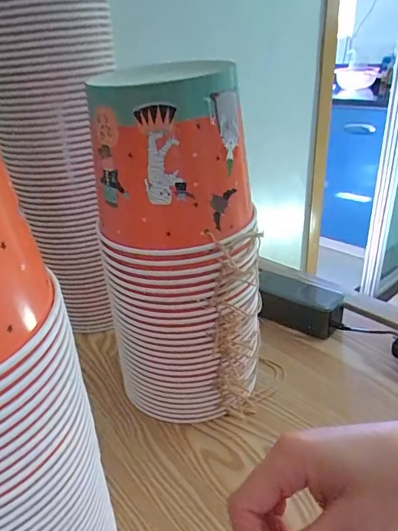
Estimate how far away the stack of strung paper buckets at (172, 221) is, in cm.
45.5
